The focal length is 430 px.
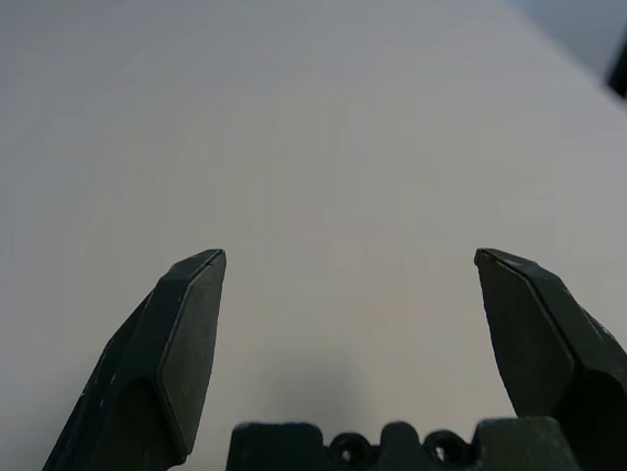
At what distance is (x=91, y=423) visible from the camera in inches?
2.68

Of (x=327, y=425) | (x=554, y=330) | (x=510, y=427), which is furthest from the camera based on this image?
(x=327, y=425)

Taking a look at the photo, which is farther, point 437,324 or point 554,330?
point 437,324

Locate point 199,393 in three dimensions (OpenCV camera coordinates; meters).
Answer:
(-0.026, 0.036, 0.099)

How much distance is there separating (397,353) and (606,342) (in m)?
0.137

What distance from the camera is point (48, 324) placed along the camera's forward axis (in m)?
0.227

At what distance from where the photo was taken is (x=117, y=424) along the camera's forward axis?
0.071 m

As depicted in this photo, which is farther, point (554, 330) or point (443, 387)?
point (443, 387)

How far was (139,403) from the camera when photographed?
7.7cm

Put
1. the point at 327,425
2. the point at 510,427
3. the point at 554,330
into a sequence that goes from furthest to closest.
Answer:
the point at 327,425
the point at 554,330
the point at 510,427

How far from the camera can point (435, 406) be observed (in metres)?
0.192

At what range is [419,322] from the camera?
0.739 ft

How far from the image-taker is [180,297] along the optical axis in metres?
0.094

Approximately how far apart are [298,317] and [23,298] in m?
0.154

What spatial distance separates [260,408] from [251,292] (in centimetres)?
6.7

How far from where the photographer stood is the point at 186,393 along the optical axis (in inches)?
3.55

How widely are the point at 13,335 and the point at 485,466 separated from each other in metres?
0.244

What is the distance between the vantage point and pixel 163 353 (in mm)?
81

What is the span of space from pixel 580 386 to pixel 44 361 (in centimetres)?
22.7

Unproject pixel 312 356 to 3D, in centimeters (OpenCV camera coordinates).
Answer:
(0.0, 5.9, 21.1)

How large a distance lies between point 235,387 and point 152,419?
12.4 centimetres

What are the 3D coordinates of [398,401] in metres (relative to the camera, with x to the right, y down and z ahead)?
(0.038, 0.075, 0.194)
